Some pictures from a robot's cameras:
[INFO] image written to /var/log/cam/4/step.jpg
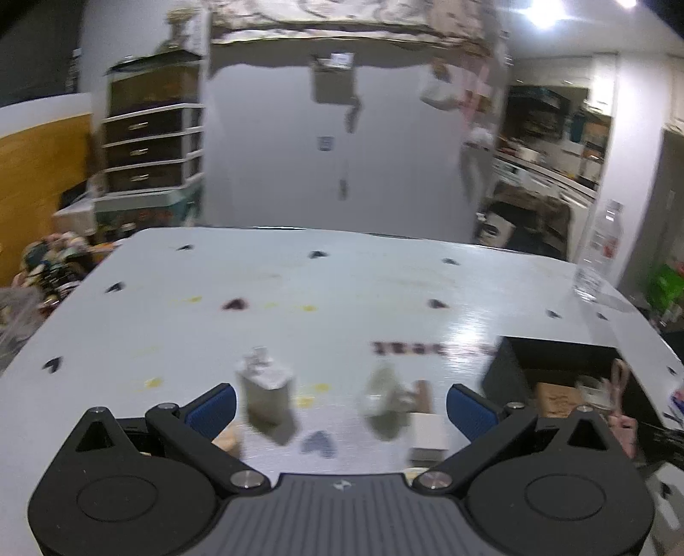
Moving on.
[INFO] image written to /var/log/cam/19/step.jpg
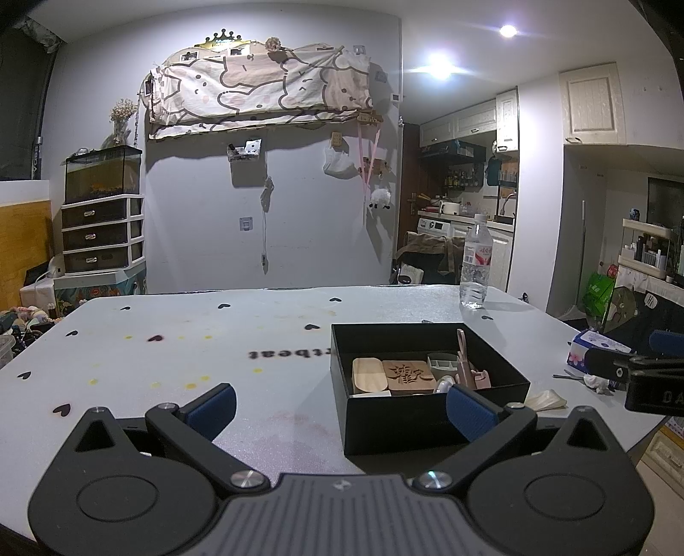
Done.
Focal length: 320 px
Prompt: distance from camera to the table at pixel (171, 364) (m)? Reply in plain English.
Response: Depth: 0.419 m.

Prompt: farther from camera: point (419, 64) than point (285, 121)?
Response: Yes.

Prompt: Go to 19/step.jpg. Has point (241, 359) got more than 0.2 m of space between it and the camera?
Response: Yes.

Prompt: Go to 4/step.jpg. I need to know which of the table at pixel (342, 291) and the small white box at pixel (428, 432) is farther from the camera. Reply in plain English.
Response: The table, I'd say.

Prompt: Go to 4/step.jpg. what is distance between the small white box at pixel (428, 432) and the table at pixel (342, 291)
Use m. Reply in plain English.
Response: Around 0.256 m.

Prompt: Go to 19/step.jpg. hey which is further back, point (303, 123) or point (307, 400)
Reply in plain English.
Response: point (303, 123)

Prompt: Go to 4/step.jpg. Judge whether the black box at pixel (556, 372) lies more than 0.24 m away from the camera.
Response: Yes.

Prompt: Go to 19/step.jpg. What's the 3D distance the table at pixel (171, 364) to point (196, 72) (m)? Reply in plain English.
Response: About 1.247 m.

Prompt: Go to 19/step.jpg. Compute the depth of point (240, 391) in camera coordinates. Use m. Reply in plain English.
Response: About 0.374 m.

